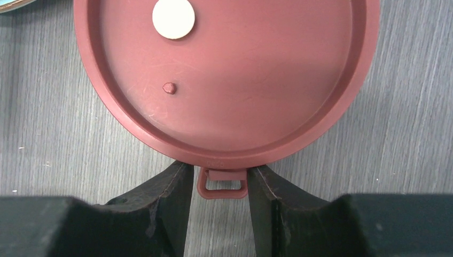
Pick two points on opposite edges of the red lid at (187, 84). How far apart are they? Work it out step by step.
Real size ≈ 12.9 cm
Edges: (93, 84), (361, 84)
Size in the image = 361 − 93 = 268 px
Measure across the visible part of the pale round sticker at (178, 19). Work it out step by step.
Real size ≈ 2.0 cm
Edges: (152, 19), (194, 19)
Size in the image = 194 − 152 = 42 px
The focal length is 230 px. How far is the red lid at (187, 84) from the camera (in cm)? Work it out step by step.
Depth = focal length × real size / size in the image = 230 × 12.9 / 268 = 11.1 cm
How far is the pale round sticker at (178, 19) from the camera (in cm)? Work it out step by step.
Depth = focal length × real size / size in the image = 230 × 2.0 / 42 = 11.0 cm
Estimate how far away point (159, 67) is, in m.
0.116
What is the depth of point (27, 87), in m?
0.175
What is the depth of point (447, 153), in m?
0.196
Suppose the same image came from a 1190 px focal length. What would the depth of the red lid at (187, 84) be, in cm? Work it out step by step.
Depth = focal length × real size / size in the image = 1190 × 12.9 / 268 = 57.3 cm
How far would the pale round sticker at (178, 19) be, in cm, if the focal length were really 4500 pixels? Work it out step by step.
Depth = focal length × real size / size in the image = 4500 × 2.0 / 42 = 214.3 cm
